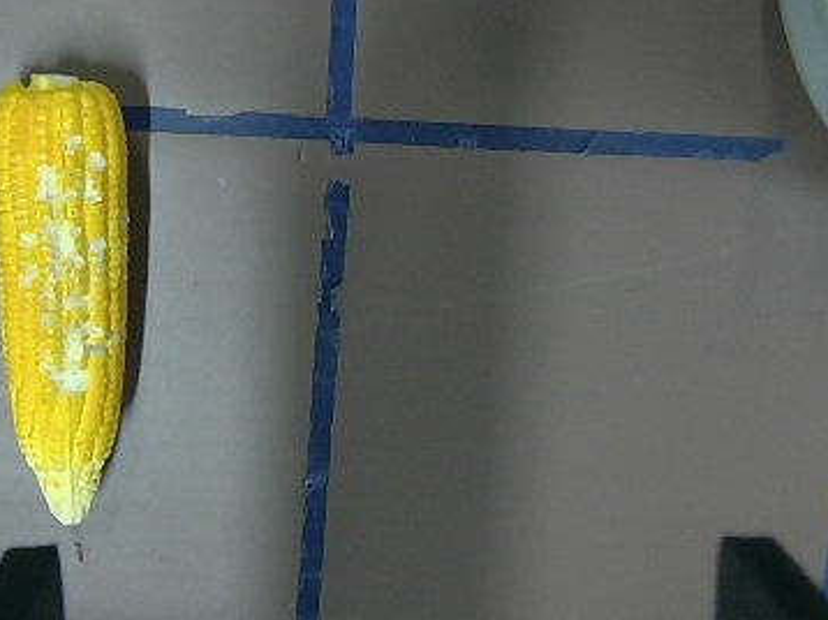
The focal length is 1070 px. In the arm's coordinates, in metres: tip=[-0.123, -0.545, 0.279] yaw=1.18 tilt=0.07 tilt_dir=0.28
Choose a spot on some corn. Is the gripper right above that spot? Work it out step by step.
Corn: at (56, 142)
Where the gripper would land: (300, 204)
Error right in the picture ≈ -0.089 m
Error up in the picture ≈ 0.035 m
Picture right, in the arm's axes = (cos(yaw), sin(yaw)) = (cos(1.18), sin(1.18)) = (0.381, 0.925)
Picture up, in the arm's axes = (-sin(yaw), cos(yaw)) = (-0.925, 0.381)
Move = error right * picture right + error up * picture up = -0.089 * (0.381, 0.925) + 0.035 * (-0.925, 0.381) = (-0.066, -0.069) m
Goal = tip + move = (-0.123, -0.545) + (-0.066, -0.069) = (-0.189, -0.614) m
Distance to move = sqrt((-0.066)^2 + (-0.069)^2) = 0.095 m
Lined up (within 0.02 m)? 0.095 >= 0.02, so no
